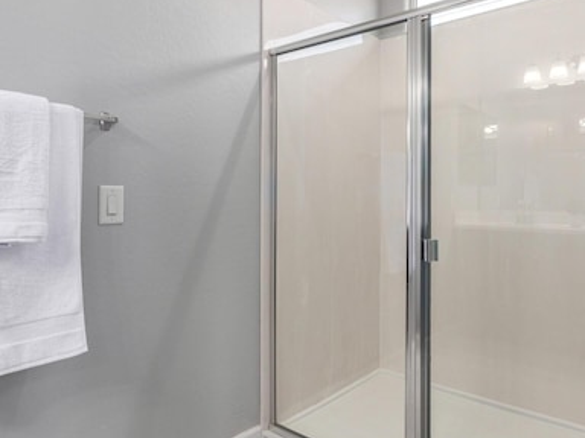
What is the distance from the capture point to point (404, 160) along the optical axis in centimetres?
182

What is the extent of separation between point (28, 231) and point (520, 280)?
1974 mm

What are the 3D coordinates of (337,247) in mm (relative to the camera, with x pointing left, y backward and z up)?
(-219, -2188, -132)

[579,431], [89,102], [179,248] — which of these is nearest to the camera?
[89,102]

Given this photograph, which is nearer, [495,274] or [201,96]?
[201,96]

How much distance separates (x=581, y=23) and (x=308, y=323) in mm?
1714

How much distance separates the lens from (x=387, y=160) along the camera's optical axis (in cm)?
198

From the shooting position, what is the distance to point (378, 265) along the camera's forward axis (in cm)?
210

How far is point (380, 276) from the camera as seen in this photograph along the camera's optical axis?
2.10m

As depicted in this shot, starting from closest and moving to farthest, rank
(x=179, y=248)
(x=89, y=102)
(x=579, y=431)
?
(x=89, y=102)
(x=179, y=248)
(x=579, y=431)

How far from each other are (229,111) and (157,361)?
98cm

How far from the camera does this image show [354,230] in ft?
7.06

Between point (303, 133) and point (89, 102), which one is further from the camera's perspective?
point (303, 133)

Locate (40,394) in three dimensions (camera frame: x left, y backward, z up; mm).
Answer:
(718, -1343, -499)

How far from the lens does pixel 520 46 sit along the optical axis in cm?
189

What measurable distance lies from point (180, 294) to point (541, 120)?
1652 mm

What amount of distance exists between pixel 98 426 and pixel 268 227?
3.16 ft

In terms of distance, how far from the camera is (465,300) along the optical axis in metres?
2.10

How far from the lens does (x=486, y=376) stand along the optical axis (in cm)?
216

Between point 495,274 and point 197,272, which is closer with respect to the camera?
point 197,272

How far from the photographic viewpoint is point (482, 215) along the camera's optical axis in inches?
78.5

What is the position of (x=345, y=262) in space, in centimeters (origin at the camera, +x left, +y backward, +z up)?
(-26, -221, -21)

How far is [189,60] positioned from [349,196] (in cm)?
95
